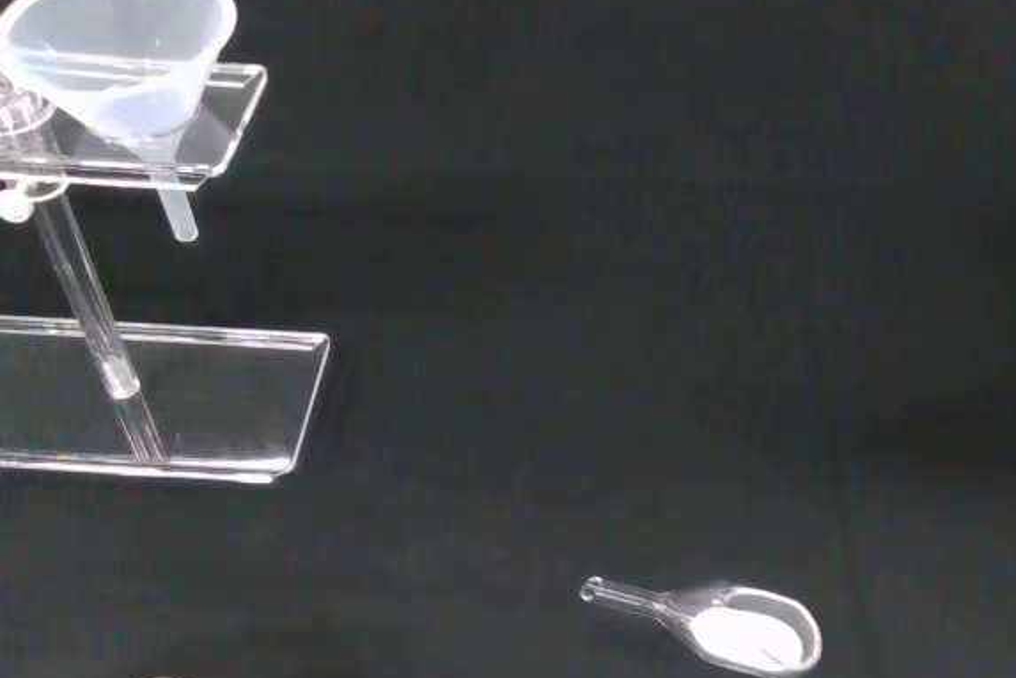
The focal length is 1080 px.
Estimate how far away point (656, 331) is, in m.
0.622
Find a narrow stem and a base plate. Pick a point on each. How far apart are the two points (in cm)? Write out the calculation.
Narrow stem: at (616, 595), depth ≈ 50.1 cm
Base plate: at (231, 391), depth ≈ 57.7 cm
Offset in the image plane ≈ 22.0 cm
Depth offset = 57.7 - 50.1 = 7.6 cm
Total distance = √(offset in the image plane² + depth offset²) = √(22.0² + 7.6²) = 23.3 cm
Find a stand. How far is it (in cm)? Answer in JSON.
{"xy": [100, 394], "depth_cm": 57.3}
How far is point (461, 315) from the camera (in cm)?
62.6
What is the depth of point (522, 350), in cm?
60.8
